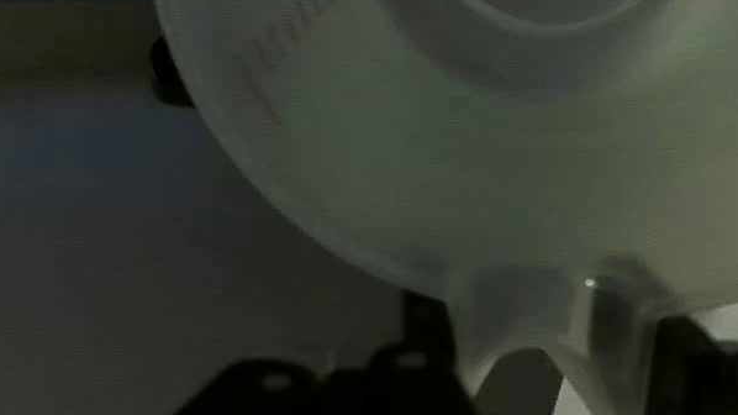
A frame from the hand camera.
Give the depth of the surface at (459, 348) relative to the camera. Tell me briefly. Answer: Approximately 14.5 cm.
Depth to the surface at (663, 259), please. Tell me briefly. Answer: Roughly 17.1 cm.
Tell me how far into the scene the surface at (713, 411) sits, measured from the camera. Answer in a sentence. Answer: I'd estimate 11.8 cm.
